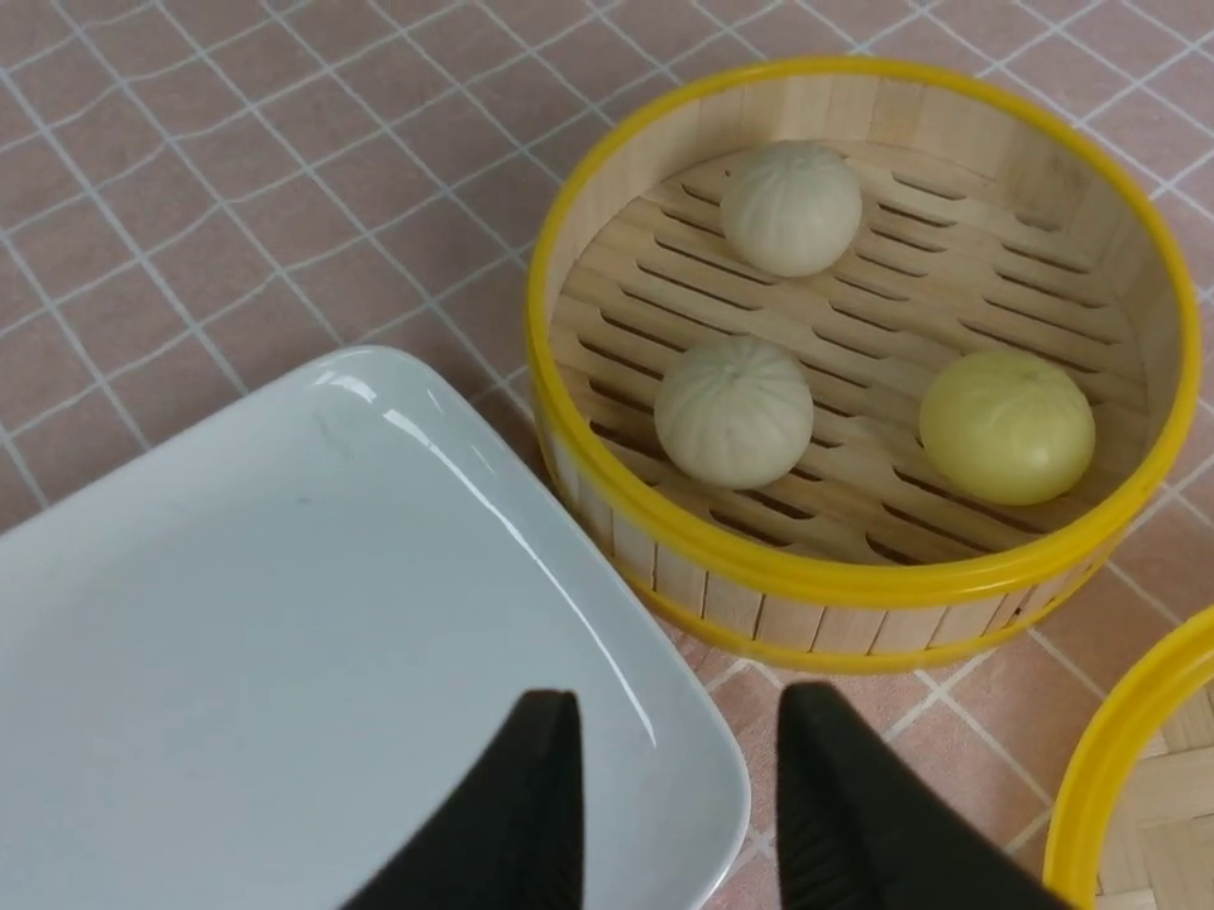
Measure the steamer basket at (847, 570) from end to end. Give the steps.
Actual span ≈ 21.5 cm
Opposite edges: (530, 365), (1198, 365)
Apparent span = 1198 − 530 = 668 px
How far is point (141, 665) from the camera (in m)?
0.39
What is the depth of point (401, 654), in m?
0.39
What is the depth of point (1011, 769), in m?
0.37
